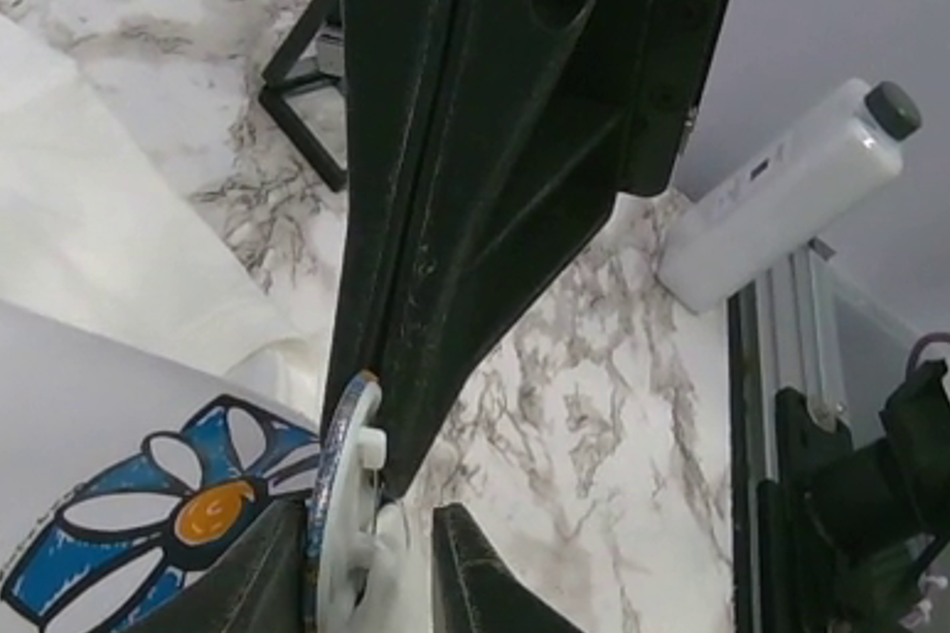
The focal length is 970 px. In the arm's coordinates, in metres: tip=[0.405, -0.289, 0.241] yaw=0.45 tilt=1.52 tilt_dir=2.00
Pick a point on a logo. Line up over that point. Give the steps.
Logo: pixel (153, 518)
Going straight down, the gripper lands at: (362, 528)
Gap right in the picture: about -0.018 m
Gap up in the picture: about 0.023 m
Picture right, in the arm's axes = (cos(yaw), sin(yaw)) = (cos(0.45), sin(0.45)) = (0.900, 0.435)
Picture up, in the arm's axes = (-sin(yaw), cos(yaw)) = (-0.435, 0.900)
Move = gap right * picture right + gap up * picture up = -0.018 * (0.900, 0.435) + 0.023 * (-0.435, 0.900) = (-0.026, 0.013) m
Target = tip + move = (0.405, -0.289) + (-0.026, 0.013) = (0.379, -0.276) m
Length of the move = sqrt((-0.026)^2 + 0.013^2) = 0.029 m
Lined up to begin with (within 0.02 m)? 0.029 >= 0.02, so no
